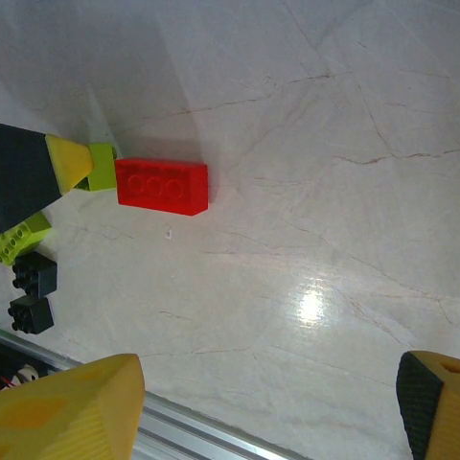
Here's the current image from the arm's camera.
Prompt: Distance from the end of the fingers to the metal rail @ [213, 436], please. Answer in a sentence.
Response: I'd put it at 28.6 centimeters.

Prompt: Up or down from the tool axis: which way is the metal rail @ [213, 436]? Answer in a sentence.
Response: You'd move down.

